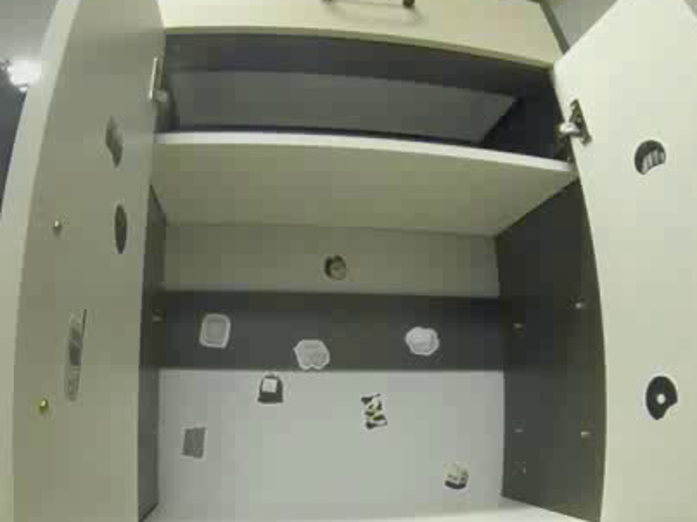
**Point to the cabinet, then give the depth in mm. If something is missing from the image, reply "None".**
[353, 334], 719 millimetres

